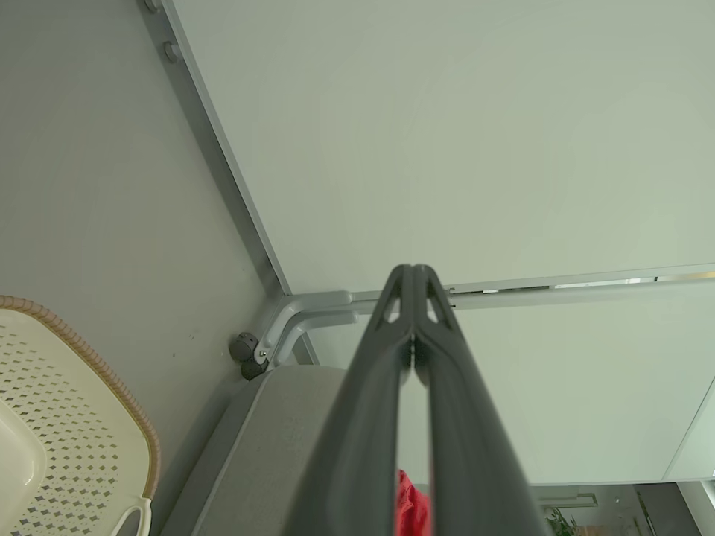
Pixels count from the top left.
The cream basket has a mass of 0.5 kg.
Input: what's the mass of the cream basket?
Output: The cream basket has a mass of 0.5 kg.
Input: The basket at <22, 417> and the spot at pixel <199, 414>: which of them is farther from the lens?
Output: The spot at pixel <199, 414> is further away.
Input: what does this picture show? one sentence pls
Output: A tilted gripper-camera view of a cream perforated basket on the left, with white panels and a grey metal frame on casters beyond the gripper fingers.
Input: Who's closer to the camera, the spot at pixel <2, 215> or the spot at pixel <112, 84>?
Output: I'd say the spot at pixel <2, 215>.
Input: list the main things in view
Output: gripper, cream basket, white panels, metal frame, casters, red item, green leaves
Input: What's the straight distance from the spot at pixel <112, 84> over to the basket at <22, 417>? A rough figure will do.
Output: Roughly 49 centimetres.
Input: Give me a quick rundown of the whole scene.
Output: A grey two-fingered gripper reaches into a tilted indoor view with large white panels and a plain grey surface. A cream perforated basket with a tan braided-looking rim is at the lower left, and dark casters on a grey metal frame sit near the middle. A bit of something bright red shows by the gripper, with some green leaves at the lower right.
